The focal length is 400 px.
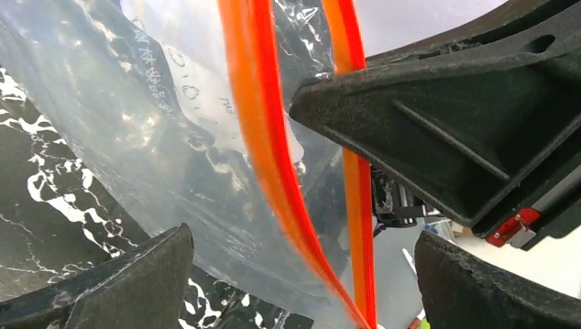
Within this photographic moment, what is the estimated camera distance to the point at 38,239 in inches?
11.63

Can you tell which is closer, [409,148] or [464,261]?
[464,261]

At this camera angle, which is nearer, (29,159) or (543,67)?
(543,67)

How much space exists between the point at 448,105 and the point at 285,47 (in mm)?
459

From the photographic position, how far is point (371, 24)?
0.701 m

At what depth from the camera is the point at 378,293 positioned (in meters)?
0.657

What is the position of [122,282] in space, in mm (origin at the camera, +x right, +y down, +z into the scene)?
(-40, 28, 94)

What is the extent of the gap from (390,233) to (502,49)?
2.089 ft

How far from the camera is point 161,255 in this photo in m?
0.118

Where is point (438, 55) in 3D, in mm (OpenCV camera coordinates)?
(51, -38, 137)

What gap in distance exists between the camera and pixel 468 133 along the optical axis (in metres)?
0.137

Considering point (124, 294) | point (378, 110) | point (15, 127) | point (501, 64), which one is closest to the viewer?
point (124, 294)

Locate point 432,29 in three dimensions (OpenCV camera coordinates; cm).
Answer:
(23.8, -22.5, 66.4)

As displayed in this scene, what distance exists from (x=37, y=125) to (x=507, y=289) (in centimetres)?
33.5

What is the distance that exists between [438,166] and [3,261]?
29.5cm

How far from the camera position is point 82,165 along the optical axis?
0.330 metres

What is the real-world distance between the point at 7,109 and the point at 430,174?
301mm

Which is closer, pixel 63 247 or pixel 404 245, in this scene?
pixel 63 247

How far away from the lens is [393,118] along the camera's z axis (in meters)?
0.140

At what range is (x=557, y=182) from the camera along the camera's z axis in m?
0.124

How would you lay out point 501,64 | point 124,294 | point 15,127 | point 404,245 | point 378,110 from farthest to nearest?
point 404,245
point 15,127
point 378,110
point 501,64
point 124,294

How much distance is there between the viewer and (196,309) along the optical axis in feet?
1.265

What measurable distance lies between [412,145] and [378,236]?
0.569 m
